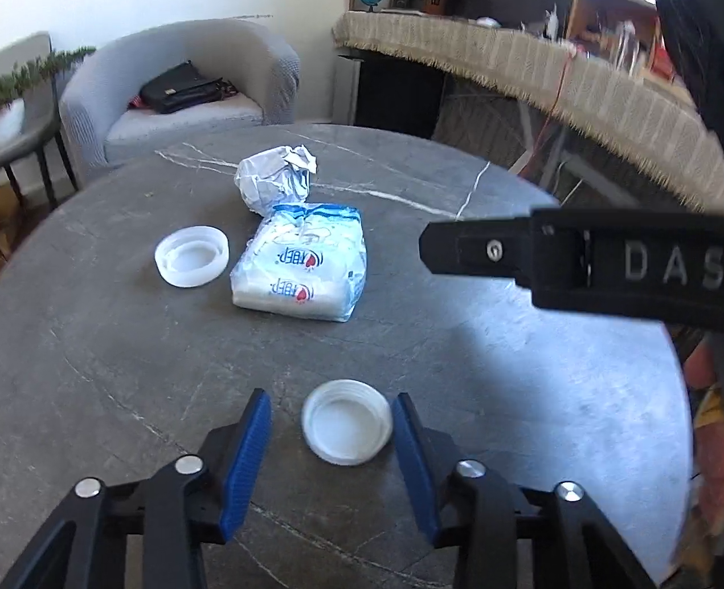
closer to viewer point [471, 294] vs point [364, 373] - Point [364, 373].
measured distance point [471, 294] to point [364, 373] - 3.1 inches.
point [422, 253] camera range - 4.7 inches.
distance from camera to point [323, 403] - 4.8 inches.
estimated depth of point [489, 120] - 51.8 inches.
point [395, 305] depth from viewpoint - 6.6 inches.
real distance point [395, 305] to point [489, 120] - 58.3 inches.
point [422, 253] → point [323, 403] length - 2.5 inches.
